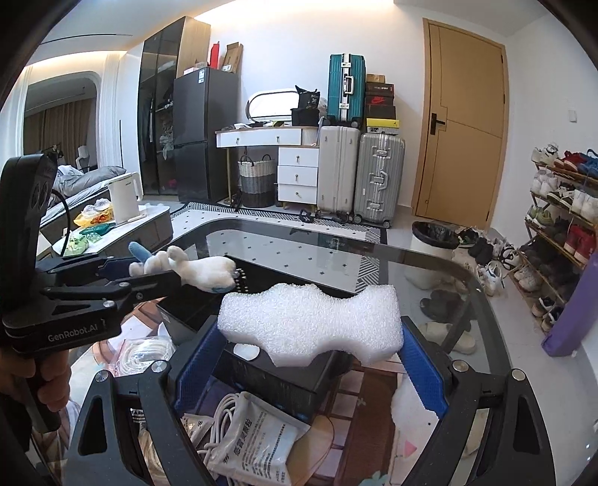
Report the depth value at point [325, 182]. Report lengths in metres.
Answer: Maybe 1.76 metres.
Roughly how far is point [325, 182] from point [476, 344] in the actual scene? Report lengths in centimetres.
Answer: Somewhere around 168 centimetres.
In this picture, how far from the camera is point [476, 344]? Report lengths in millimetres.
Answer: I'd estimate 253 millimetres.
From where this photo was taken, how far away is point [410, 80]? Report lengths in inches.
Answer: Roughly 58 inches from the viewpoint.
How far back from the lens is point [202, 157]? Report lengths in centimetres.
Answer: Looks like 190 centimetres.
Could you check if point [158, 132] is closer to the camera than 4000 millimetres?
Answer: Yes.
